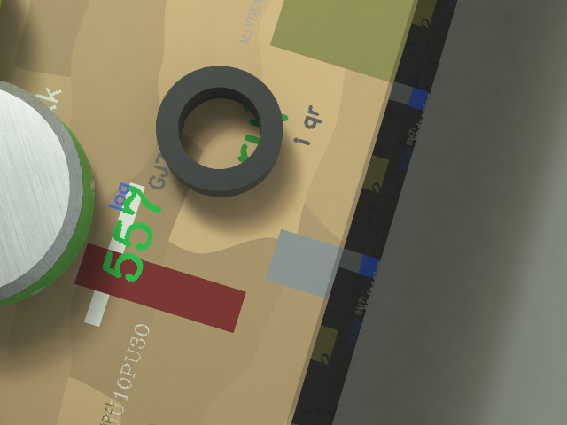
Say the depth of the spot at pixel column 463, row 138. No need to be exact. 911 millimeters
Say the depth of the spot at pixel column 58, row 206. No need to be exact. 336 millimeters
Say the depth of the spot at pixel column 360, row 35. No need to be exact. 383 millimeters
Say the depth of the spot at pixel column 44, row 286. No need to be exact. 358 millimeters
